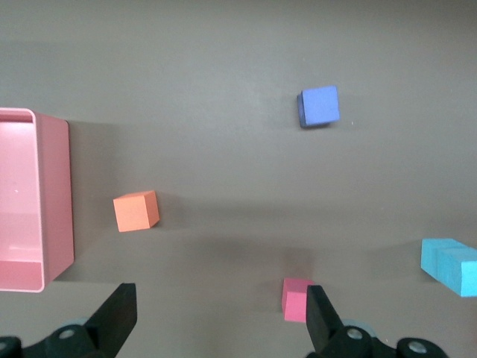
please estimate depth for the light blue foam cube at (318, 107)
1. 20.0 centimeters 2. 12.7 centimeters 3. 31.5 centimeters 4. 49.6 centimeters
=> 4
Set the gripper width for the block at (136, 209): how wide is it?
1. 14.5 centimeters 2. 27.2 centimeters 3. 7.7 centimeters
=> 3
